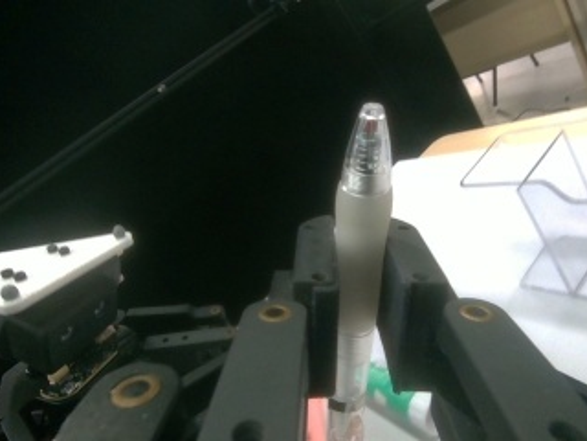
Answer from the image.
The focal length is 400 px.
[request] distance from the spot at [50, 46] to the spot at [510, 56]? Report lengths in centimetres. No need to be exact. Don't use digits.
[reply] One hundred seventy-one centimetres.
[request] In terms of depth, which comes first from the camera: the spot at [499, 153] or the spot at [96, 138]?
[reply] The spot at [499, 153].
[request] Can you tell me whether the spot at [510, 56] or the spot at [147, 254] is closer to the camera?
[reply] The spot at [147, 254].
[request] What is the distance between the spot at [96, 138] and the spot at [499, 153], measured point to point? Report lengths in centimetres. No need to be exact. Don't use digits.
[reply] One hundred seventeen centimetres.
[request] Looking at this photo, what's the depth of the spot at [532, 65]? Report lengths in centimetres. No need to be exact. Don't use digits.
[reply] Two hundred thirty-one centimetres.
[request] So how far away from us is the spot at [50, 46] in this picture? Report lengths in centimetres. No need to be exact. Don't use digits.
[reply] One hundred fifteen centimetres.
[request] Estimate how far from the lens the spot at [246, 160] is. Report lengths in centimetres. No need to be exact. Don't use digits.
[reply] One hundred thirty-four centimetres.
